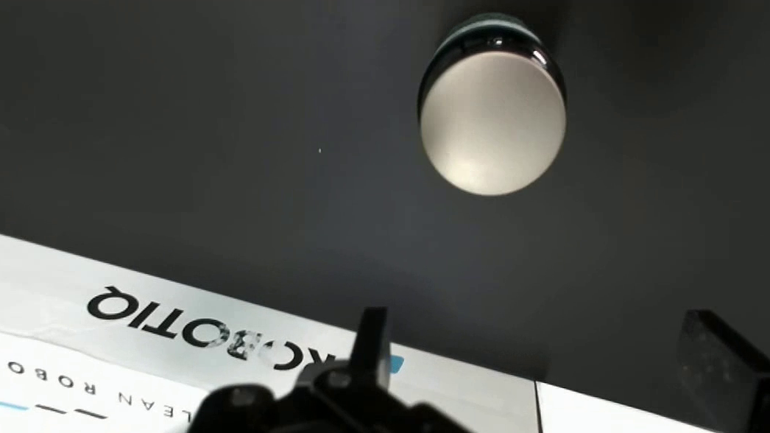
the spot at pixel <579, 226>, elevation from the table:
0 centimetres.
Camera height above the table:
32 centimetres.
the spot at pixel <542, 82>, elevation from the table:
12 centimetres.
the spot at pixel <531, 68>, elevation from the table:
12 centimetres.
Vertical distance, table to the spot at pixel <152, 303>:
3 centimetres.
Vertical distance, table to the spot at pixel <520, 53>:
12 centimetres.
